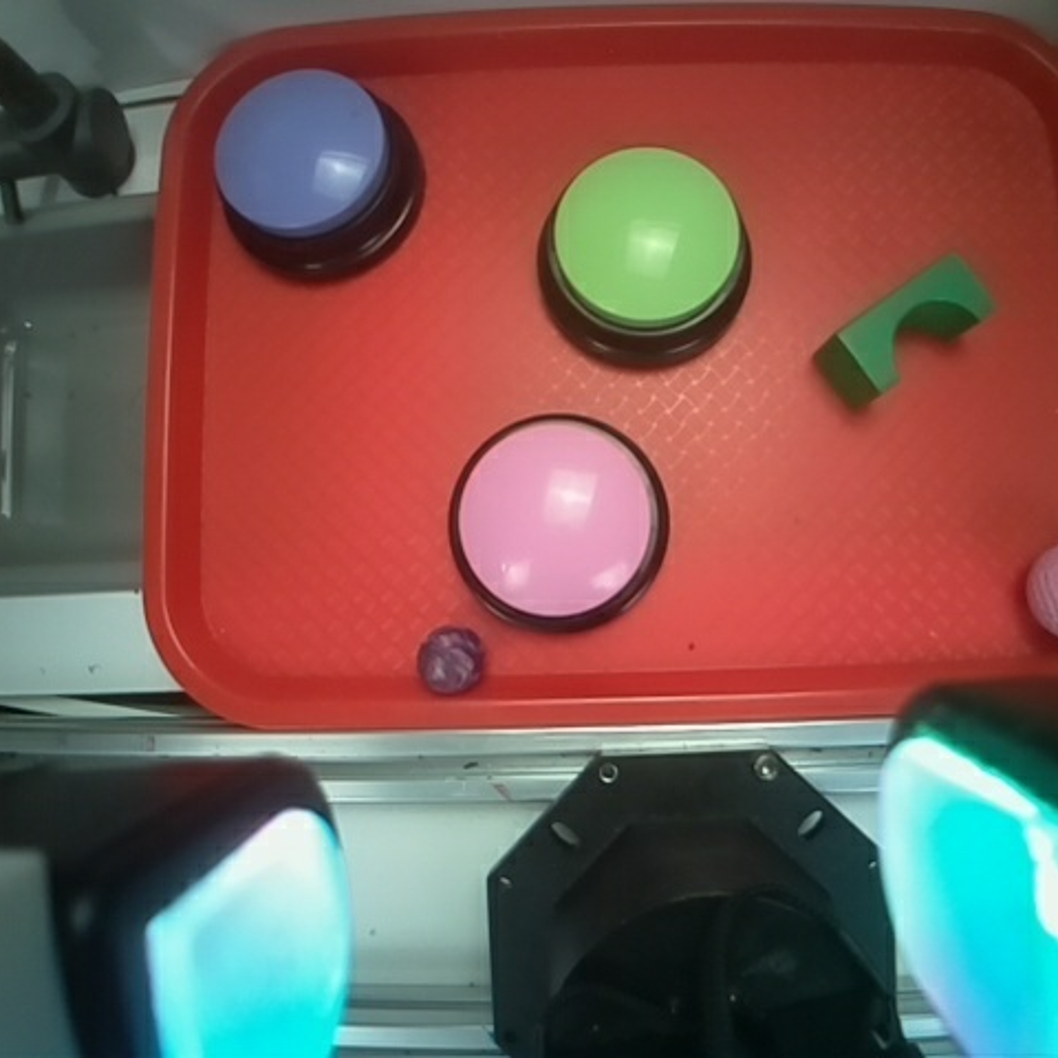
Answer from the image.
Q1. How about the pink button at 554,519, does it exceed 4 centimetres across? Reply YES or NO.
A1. YES

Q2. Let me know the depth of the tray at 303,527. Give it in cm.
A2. About 30.1 centimetres

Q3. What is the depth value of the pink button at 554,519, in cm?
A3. About 26.7 centimetres

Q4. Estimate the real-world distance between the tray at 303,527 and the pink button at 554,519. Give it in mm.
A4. About 114 millimetres

